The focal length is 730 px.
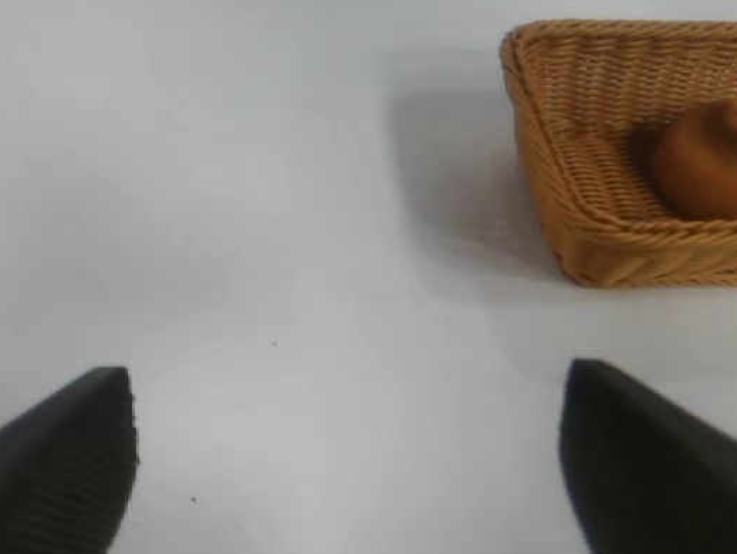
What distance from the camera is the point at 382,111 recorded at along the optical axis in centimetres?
55.8

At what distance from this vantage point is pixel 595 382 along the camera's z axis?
0.364 feet

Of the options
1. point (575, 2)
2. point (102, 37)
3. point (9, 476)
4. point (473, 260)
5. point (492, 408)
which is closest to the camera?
point (9, 476)

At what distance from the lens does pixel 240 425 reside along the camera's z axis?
392 mm

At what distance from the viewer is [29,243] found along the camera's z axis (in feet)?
1.487

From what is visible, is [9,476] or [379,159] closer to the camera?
[9,476]

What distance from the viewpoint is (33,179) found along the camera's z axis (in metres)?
0.486

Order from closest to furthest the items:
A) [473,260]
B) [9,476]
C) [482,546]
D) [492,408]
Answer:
1. [9,476]
2. [482,546]
3. [492,408]
4. [473,260]

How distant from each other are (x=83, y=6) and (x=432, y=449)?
0.470 metres

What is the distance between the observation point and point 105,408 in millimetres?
110

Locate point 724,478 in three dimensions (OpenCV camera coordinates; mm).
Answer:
(39, 22, 82)

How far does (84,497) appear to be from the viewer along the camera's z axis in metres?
0.103

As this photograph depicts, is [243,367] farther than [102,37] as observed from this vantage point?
No

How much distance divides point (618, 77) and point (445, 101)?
5.00 inches

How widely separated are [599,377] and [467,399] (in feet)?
1.005

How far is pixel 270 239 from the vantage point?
472 millimetres

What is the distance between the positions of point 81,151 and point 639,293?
38.5 cm

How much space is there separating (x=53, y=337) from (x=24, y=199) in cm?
11.4

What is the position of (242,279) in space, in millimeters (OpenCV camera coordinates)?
(-78, 1, 450)

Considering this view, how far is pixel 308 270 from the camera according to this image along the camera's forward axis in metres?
0.459

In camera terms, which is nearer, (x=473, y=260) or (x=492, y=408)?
(x=492, y=408)

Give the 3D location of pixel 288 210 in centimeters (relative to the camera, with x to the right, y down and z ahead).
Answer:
(-5.3, -4.4, 48.8)
